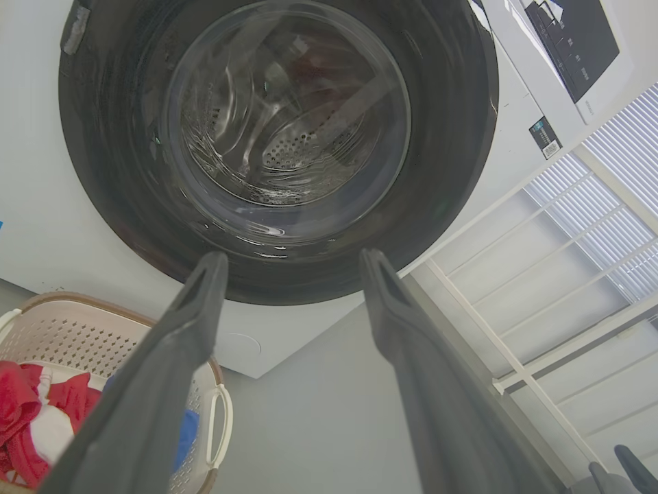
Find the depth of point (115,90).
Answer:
32.9 cm
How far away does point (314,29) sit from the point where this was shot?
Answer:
36.7 cm
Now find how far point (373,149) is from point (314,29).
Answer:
16.4 cm
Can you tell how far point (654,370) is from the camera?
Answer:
154.8 cm
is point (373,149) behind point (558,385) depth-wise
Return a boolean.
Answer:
false
